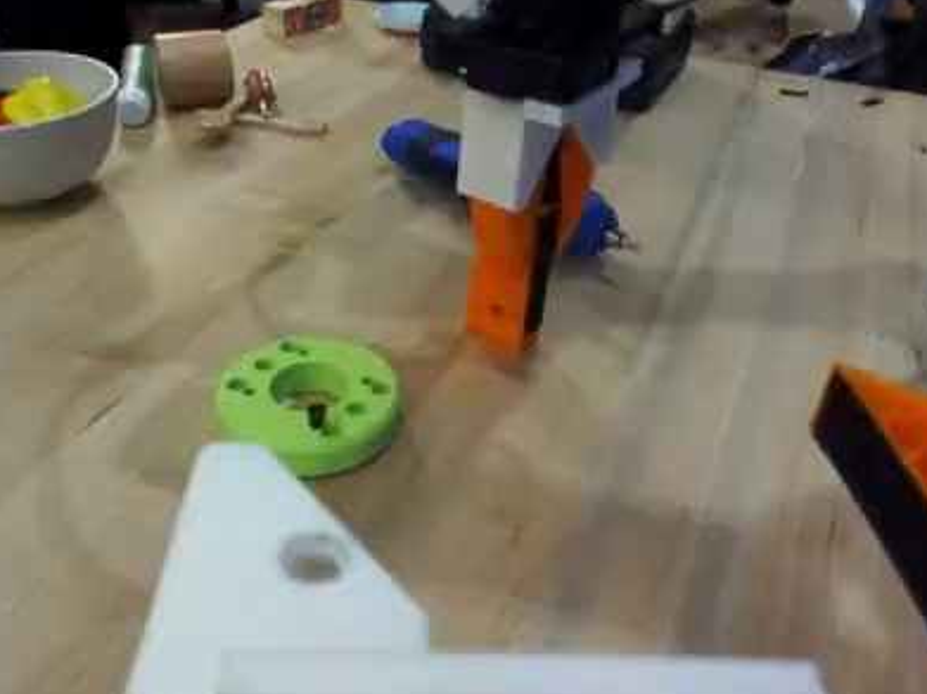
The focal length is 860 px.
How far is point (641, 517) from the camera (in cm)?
38.3
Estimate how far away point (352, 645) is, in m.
0.120
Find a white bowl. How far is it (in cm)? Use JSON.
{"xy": [15, 164], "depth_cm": 54.7}
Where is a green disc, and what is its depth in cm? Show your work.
Pixel: (325, 415)
Endpoints: (216, 407), (399, 407)
Apparent size = 399 - 216 = 183 px
True size: about 8.5 cm
Depth = focal length * true size / apparent size = 860 * 8.5 / 183 = 39.9 cm
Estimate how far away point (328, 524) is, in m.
0.141
